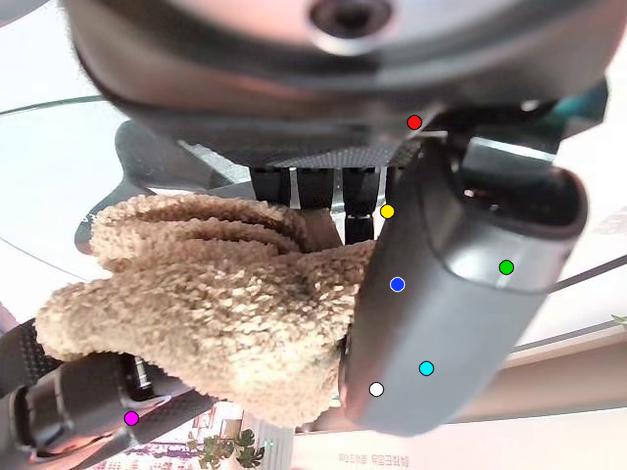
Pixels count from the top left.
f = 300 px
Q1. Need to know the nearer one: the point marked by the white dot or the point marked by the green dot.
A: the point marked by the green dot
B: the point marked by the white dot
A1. A: the point marked by the green dot

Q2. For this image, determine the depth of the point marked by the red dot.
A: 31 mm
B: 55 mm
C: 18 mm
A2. B: 55 mm

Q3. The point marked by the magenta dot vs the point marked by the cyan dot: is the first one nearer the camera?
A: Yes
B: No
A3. B: No

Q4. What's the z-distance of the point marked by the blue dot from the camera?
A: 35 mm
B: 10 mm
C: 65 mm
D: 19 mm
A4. C: 65 mm

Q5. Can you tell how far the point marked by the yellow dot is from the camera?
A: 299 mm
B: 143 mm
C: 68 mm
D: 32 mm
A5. C: 68 mm

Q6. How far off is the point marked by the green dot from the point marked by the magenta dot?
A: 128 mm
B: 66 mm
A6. A: 128 mm

